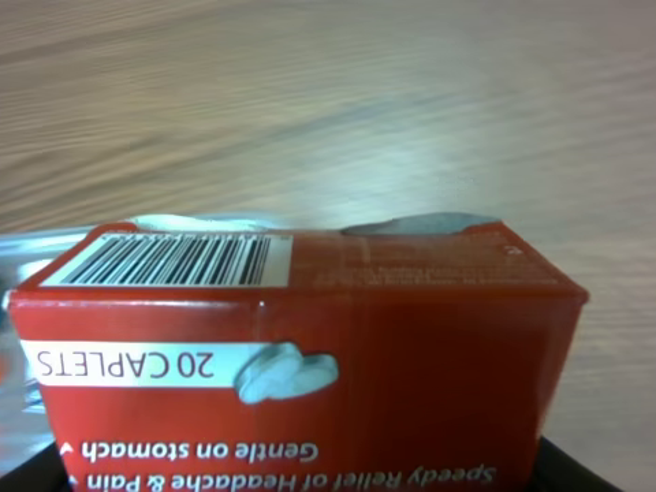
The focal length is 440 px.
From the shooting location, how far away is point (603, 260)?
0.306 metres

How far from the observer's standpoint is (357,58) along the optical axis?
1.078 feet

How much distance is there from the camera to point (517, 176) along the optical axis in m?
0.314

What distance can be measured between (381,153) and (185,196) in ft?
0.503

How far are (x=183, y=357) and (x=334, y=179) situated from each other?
0.922 ft

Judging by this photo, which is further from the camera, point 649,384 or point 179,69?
point 179,69

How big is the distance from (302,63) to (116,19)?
16.3 centimetres

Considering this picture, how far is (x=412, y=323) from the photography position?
0.055m

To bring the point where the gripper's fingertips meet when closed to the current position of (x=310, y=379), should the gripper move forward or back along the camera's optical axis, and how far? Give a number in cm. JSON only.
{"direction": "back", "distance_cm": 3.8}

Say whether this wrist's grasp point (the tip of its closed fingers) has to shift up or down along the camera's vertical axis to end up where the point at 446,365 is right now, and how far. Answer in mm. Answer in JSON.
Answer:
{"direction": "up", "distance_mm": 19}

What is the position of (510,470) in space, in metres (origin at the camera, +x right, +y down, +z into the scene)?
(0.025, 0.031, 0.062)

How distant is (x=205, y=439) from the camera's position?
58 millimetres

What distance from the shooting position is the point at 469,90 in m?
0.319

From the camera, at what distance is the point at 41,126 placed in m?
0.355

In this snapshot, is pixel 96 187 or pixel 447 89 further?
pixel 96 187

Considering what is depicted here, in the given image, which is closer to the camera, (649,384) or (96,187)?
(649,384)

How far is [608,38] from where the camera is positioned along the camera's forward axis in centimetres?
31.1

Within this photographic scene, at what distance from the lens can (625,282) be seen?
304 millimetres

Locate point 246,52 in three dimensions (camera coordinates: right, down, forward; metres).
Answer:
(-0.063, -0.150, 0.338)

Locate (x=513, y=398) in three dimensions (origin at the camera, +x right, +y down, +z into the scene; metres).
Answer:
(0.024, 0.020, 0.059)

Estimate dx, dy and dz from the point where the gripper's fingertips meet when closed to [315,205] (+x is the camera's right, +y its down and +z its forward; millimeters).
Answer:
(-4, -64, 233)

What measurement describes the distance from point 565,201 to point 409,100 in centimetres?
12.8

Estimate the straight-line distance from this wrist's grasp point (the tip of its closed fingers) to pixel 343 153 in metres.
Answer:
0.254

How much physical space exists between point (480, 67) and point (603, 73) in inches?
3.16

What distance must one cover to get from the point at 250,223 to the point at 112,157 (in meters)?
0.128
